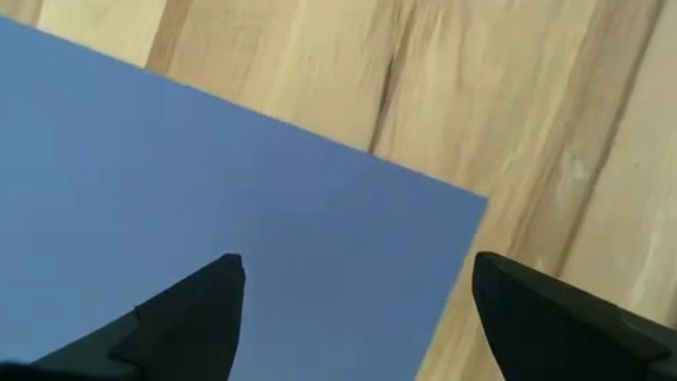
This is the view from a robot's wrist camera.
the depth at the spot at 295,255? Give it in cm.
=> 14.5
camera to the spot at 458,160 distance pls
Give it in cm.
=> 14.1
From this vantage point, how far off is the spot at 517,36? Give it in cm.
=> 14.0
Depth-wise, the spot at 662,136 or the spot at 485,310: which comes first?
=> spot at 485,310
